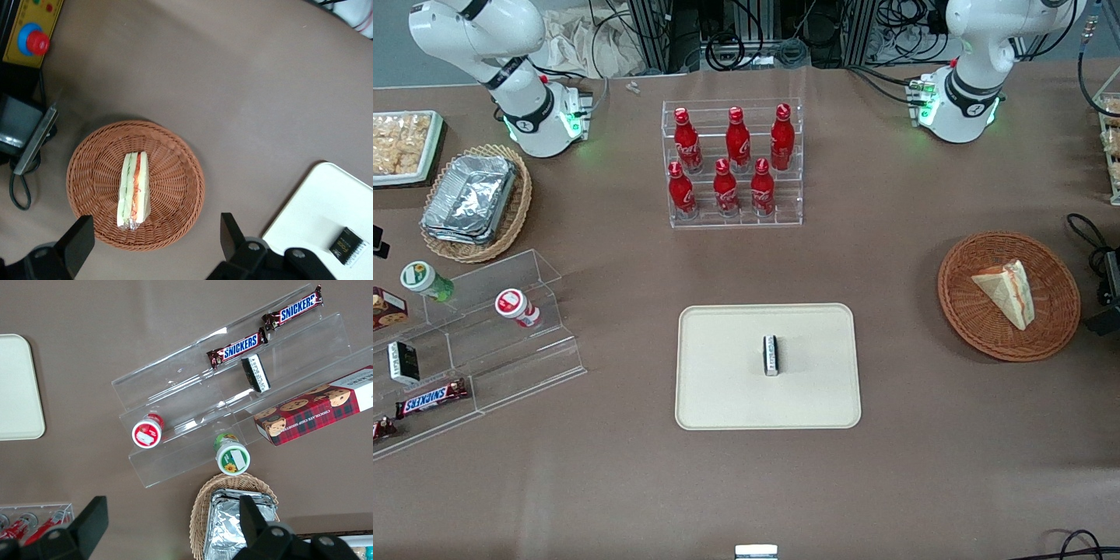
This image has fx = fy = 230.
<question>What's the range from the camera to the cream tray at [314, 210]? Answer in a sentence.</question>
<answer>The camera sees the cream tray at [314, 210] at a depth of 0.543 m.</answer>
<question>how far the spot at [51, 173] from the small black packet at [348, 246]
Answer in a sentence.</question>
<answer>The distance from the spot at [51, 173] to the small black packet at [348, 246] is 0.723 m.</answer>
<question>At what distance from the camera does the spot at [12, 120] appear? Answer in a sentence.</question>
<answer>Relative to the camera, the spot at [12, 120] sits at a depth of 0.437 m.</answer>
<question>Pick the nearer of the red stop button at [31, 42] and the round reddish-brown basket at [175, 169]. Answer in a sentence.</question>
<answer>Measured from the camera, the closer of the red stop button at [31, 42] and the round reddish-brown basket at [175, 169] is the red stop button.</answer>
<question>Please give distance of the sandwich at [133, 189] from the round reddish-brown basket at [175, 169]. Answer in a sentence.</question>
<answer>The straight-line distance between the sandwich at [133, 189] and the round reddish-brown basket at [175, 169] is 0.106 m.</answer>
<question>Camera distance of the sandwich at [133, 189]? Answer in a sentence.</question>
<answer>From where the picture was taken, the sandwich at [133, 189] is about 0.440 m away.</answer>
<question>How far does the small black packet at [348, 246] lie from the point of view of this shot? Answer in a sentence.</question>
<answer>Along the camera's viewing axis, the small black packet at [348, 246] is 0.532 m out.</answer>
<question>Please tell me the depth of the spot at [113, 197] as seen from the camera. Answer in a sentence.</question>
<answer>Seen from the camera, the spot at [113, 197] lies at a depth of 0.525 m.</answer>
